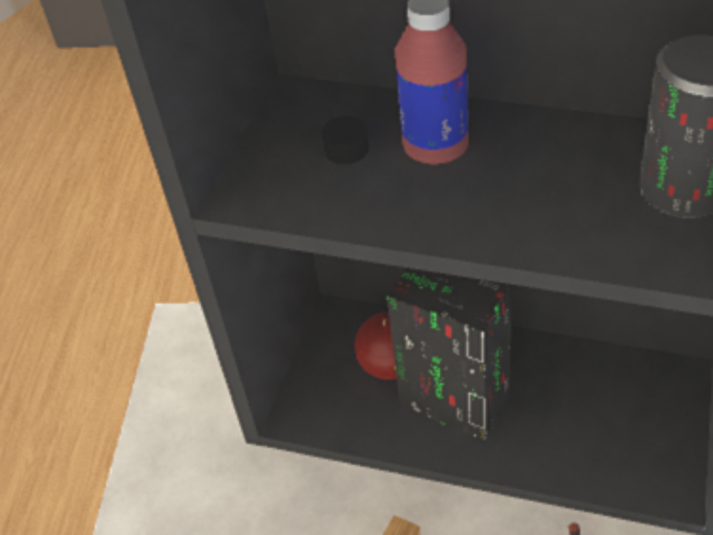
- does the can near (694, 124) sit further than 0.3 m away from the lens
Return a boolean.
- true
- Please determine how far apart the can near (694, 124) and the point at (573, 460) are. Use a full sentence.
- From the can near (694, 124) to the point at (573, 460) it is 0.399 m.
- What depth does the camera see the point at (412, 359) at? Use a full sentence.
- From the lens, the point at (412, 359) is about 0.901 m away.
